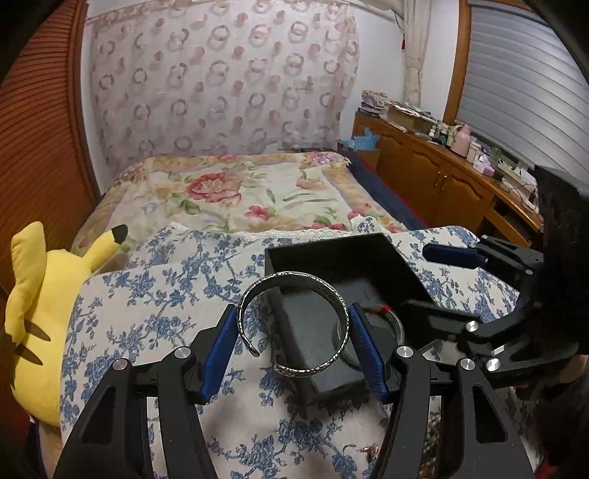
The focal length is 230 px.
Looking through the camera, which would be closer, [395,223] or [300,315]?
[300,315]

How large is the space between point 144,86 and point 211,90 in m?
0.577

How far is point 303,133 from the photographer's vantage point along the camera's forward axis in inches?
73.88

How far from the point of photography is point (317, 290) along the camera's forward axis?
13.4 centimetres

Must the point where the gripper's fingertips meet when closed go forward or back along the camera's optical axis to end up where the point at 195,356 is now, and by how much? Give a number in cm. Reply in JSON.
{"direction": "back", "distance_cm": 5.7}

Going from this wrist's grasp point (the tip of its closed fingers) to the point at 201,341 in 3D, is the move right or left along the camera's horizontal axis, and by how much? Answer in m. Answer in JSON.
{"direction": "left", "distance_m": 0.039}

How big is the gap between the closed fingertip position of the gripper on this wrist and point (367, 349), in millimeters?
56

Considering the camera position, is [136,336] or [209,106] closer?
[136,336]

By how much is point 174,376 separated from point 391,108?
2012 millimetres

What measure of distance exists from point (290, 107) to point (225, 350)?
2.047 metres

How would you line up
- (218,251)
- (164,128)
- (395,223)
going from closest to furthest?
(218,251)
(395,223)
(164,128)

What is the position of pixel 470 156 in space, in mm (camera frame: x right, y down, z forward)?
(1218, -656, 1111)

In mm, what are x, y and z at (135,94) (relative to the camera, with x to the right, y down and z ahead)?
(-1261, -1239, 1136)

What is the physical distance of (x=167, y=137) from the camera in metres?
1.506

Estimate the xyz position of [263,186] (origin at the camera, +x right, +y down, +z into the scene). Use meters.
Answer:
(-0.139, -0.284, 0.976)

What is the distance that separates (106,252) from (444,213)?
5.489 feet

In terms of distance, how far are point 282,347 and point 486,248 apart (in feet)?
0.657

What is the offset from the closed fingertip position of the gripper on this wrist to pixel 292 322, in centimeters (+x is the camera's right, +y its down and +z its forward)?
(-0.1, 3.3, 7.7)

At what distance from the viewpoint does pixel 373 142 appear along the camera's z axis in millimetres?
1680

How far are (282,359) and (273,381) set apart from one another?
0.072 ft

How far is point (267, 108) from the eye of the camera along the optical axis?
1.641 metres

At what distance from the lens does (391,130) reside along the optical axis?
1521 mm

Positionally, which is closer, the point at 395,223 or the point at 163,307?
the point at 163,307

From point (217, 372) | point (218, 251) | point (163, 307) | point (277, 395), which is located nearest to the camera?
point (217, 372)

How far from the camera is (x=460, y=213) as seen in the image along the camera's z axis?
3.641ft

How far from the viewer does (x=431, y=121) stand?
1.303 m

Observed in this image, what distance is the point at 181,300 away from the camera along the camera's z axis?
21.0 centimetres
